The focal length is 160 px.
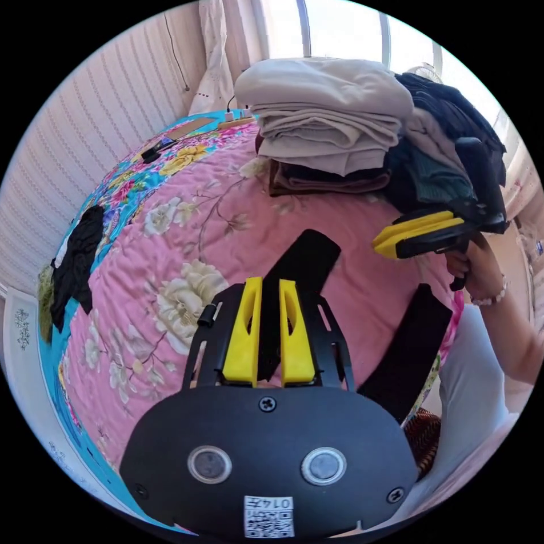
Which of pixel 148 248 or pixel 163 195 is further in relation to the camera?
pixel 163 195

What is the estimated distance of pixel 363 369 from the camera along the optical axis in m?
0.190

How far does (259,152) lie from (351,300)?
1.009 feet

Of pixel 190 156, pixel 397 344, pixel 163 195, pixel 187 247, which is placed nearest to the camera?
pixel 397 344

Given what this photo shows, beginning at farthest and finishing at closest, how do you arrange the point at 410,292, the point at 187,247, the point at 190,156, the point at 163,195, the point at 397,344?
the point at 190,156 > the point at 163,195 > the point at 187,247 > the point at 410,292 > the point at 397,344

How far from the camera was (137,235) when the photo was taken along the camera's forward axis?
33.8cm

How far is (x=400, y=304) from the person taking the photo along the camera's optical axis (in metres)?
0.221

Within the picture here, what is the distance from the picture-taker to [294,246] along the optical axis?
0.924 feet

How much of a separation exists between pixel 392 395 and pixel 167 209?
614 mm

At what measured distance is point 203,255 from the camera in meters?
0.300

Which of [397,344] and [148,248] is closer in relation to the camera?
[397,344]

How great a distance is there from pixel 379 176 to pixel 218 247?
0.371 metres

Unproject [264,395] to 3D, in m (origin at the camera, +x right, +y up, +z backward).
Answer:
(-0.003, -0.044, -0.048)

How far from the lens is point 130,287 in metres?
0.285

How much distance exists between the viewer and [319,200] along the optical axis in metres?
0.327

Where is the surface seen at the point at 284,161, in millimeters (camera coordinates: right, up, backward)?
(22, 210, -265)

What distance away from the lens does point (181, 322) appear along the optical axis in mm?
259

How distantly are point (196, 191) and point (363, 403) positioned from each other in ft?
1.580

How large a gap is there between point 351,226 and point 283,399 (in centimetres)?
31.7

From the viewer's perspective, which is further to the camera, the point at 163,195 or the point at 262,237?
the point at 163,195

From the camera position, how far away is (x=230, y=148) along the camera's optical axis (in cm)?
48.3

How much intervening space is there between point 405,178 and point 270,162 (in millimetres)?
341

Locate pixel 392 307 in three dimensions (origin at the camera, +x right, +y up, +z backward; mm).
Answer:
(203, -57, -221)
